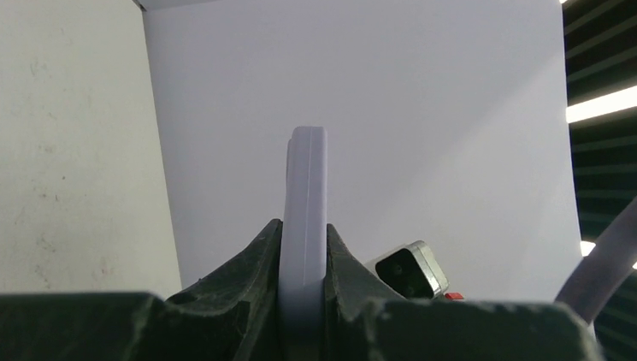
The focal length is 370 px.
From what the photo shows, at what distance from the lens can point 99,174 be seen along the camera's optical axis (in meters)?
0.505

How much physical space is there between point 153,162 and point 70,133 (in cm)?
24.2

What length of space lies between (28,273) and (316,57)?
2.133 ft

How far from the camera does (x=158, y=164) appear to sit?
71.8 cm

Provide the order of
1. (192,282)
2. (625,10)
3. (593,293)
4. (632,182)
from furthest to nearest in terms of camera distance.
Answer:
(632,182) > (625,10) > (192,282) > (593,293)

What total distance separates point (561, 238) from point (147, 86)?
3.070 feet

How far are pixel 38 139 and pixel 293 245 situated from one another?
1.405ft

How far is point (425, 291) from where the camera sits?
27.1cm

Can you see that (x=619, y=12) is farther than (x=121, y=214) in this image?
Yes

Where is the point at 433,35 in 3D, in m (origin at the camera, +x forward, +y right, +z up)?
(0.831, 0.259, 0.324)

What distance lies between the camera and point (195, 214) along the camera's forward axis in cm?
78.4

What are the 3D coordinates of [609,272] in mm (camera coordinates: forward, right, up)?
(78, 62, -20)

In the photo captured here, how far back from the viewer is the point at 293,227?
3.94 inches

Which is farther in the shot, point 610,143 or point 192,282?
point 610,143

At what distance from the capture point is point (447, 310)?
0.109 feet

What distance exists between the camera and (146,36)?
31.78 inches

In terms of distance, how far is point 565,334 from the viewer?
32 millimetres

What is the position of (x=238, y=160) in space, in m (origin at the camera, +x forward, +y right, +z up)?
(0.796, -0.172, 0.043)

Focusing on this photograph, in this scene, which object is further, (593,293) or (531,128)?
(531,128)

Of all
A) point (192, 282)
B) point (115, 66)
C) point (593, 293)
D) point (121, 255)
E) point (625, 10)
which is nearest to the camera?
point (593, 293)

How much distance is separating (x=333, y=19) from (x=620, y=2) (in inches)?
70.78

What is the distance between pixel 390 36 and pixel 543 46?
13.89 inches

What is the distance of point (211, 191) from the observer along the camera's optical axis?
2.589 ft
